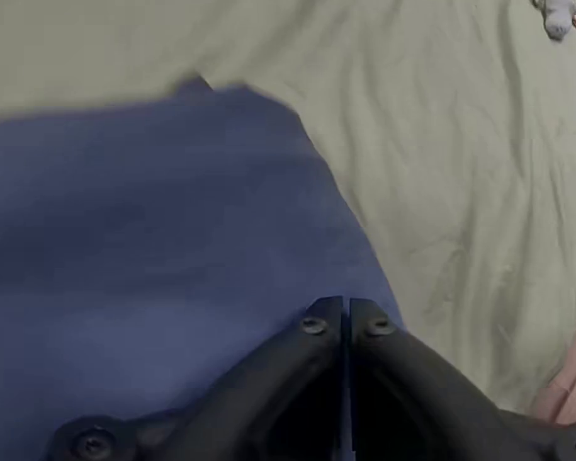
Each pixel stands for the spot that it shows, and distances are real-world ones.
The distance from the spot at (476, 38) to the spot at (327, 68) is 161 mm.
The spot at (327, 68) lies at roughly 173 mm from the camera.
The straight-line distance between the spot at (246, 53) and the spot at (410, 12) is 140 mm.
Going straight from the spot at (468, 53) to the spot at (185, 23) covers 205 mm.
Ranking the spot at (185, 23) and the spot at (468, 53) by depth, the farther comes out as the spot at (468, 53).
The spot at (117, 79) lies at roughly 135 mm from the camera.
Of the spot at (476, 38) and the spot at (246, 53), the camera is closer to the spot at (246, 53).
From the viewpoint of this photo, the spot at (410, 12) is 212 mm away.
